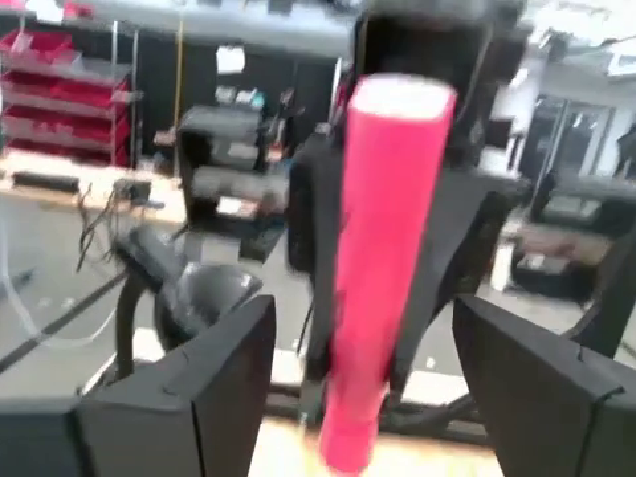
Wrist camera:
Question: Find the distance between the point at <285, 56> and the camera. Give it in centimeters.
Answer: 453.4 centimeters.

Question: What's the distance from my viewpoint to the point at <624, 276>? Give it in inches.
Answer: 22.6 inches.

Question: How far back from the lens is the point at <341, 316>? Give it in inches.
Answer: 4.0 inches.

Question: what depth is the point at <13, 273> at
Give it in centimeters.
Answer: 277.2 centimeters.

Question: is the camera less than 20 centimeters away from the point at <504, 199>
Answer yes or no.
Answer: Yes.

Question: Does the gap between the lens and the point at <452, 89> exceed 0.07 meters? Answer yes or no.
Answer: Yes.

